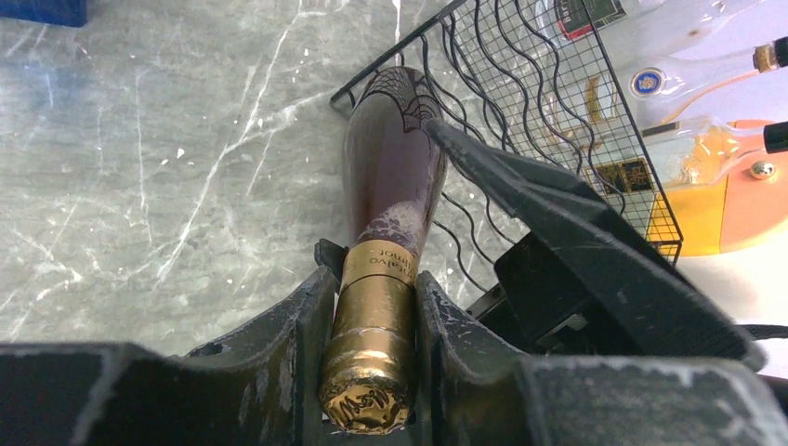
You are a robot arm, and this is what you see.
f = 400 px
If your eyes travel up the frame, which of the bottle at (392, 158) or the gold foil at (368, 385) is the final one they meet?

the bottle

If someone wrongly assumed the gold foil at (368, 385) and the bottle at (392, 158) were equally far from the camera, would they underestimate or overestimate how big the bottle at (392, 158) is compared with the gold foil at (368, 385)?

underestimate

